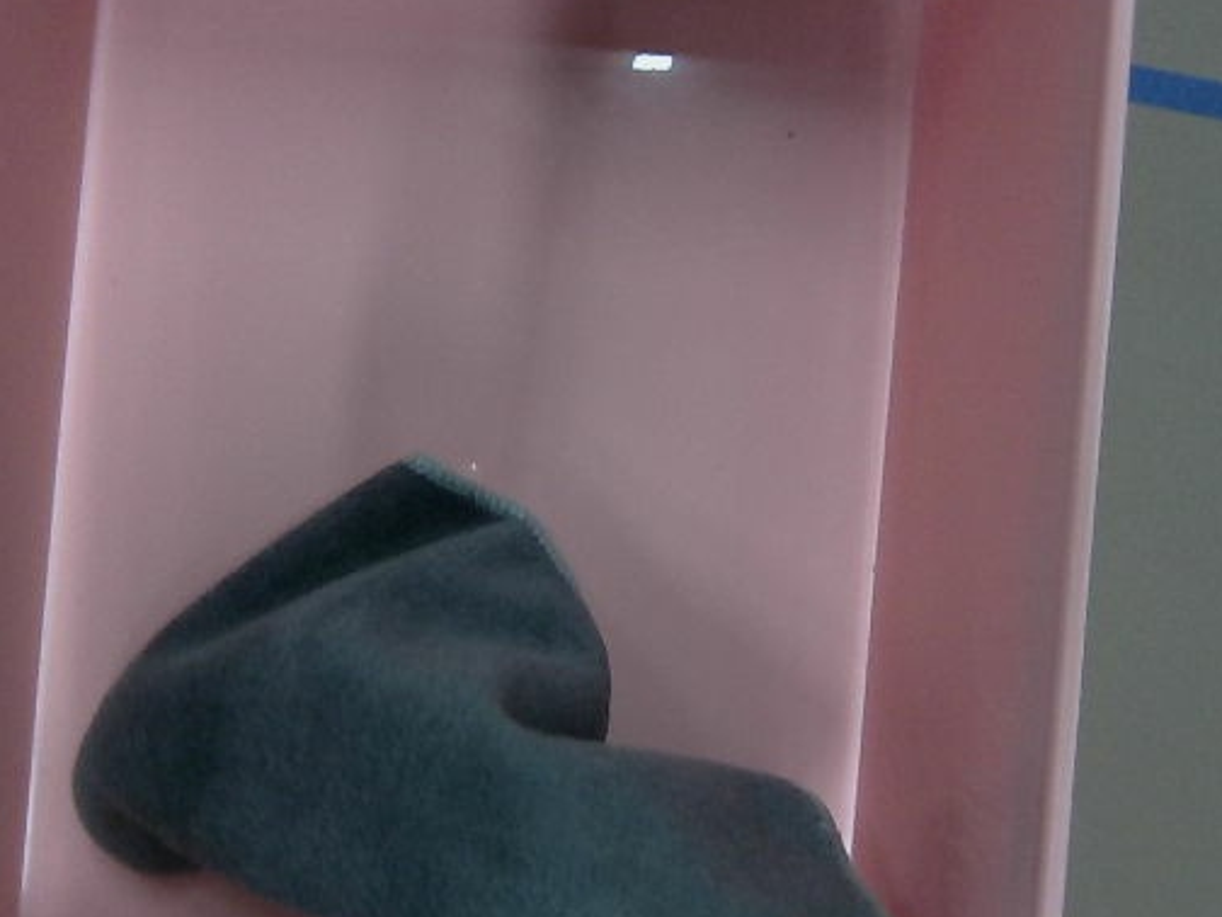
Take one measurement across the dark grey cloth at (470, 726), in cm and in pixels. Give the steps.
Actual size ~ 17.5 cm
Endpoints: (168, 626), (842, 850)
Size in pixels = sqrt((842 - 168)**2 + (850 - 626)**2) = 710 px
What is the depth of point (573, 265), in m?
0.305
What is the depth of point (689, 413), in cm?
30.5
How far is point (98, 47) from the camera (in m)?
0.305
